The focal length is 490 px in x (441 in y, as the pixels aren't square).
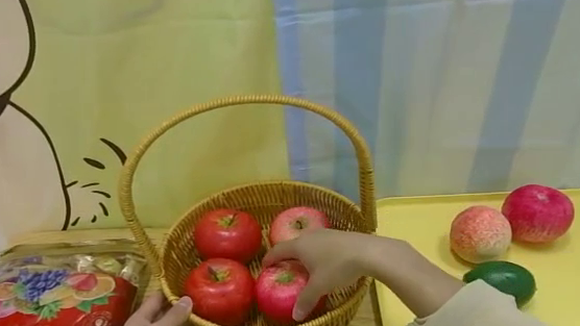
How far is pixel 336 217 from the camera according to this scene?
2.047 feet

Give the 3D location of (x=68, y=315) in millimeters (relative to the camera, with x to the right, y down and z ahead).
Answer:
(-245, 187, 522)

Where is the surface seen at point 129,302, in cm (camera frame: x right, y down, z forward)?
(-18.6, 18.0, 55.2)

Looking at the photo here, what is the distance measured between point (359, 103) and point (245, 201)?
0.208m

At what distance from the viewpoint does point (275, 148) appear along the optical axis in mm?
610

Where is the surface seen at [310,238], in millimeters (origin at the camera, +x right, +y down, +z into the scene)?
(19, 79, 456)

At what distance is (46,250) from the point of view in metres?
0.640

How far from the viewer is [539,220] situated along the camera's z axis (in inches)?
22.96

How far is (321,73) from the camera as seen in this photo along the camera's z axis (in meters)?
0.551

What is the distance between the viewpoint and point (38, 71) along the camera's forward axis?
55.6 centimetres

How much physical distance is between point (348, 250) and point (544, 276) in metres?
0.308

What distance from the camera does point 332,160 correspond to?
64.0cm

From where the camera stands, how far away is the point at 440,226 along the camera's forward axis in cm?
67.7

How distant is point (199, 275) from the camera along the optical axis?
52.0 cm
